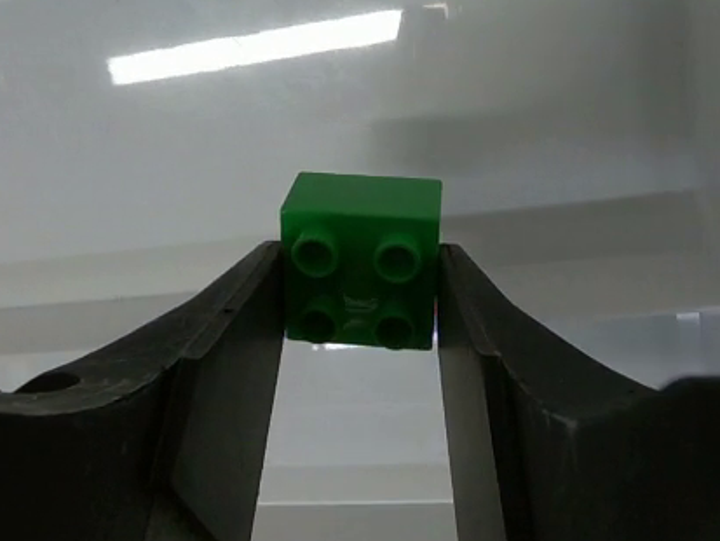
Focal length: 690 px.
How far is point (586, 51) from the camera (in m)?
0.173
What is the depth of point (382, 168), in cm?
19.1
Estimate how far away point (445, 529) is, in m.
0.222
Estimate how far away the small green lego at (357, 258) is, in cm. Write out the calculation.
True size: about 3.5 cm
Edges: (353, 344), (362, 177)
Size in pixels = sqrt((362 - 353)^2 + (344 - 177)^2) = 167 px
Depth = focal length * true size / size in pixels = 690 * 3.5 / 167 = 14.5 cm
